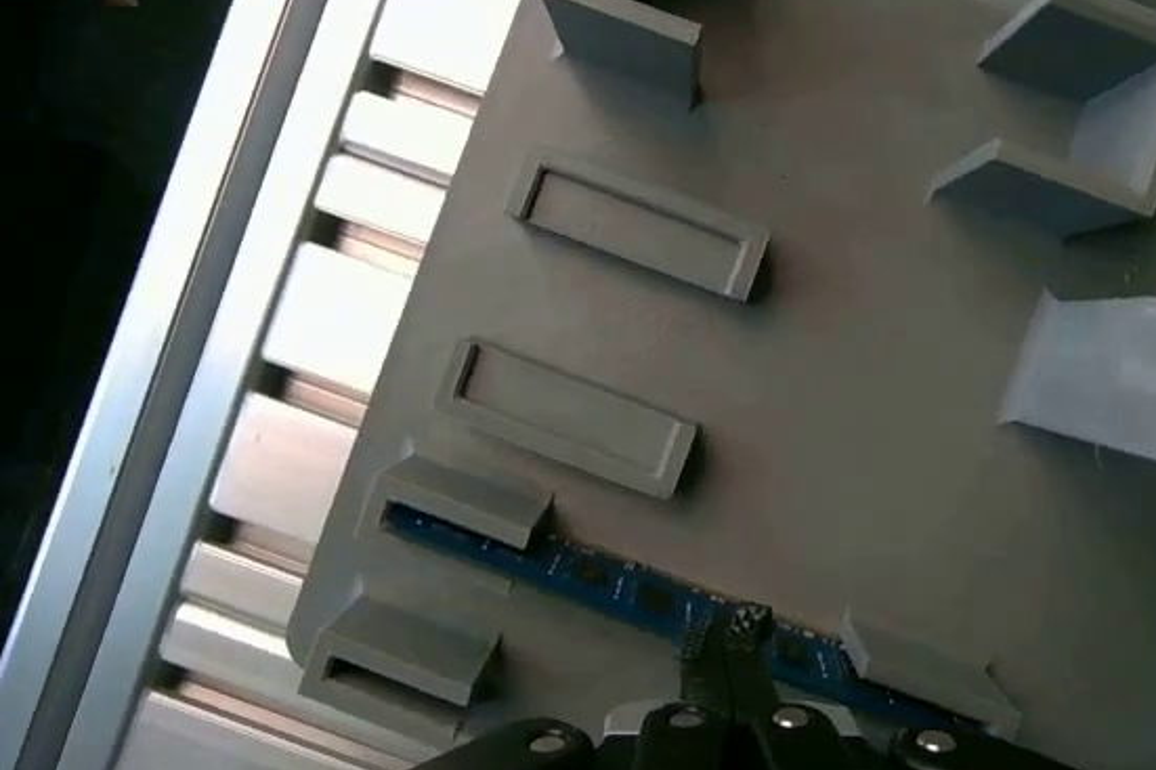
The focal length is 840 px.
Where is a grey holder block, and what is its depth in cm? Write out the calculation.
Pixel: (659, 229)
Edges: (519, 178), (757, 266)
Span in the image = √((757 - 519)² + (266 - 178)²) = 254 px
Physical span ≈ 5.7 cm
Distance = focal length × physical span / span in the image = 840 × 5.7 / 254 = 18.9 cm
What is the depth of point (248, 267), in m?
0.205
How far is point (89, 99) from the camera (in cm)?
104.3
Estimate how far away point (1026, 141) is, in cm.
19.6
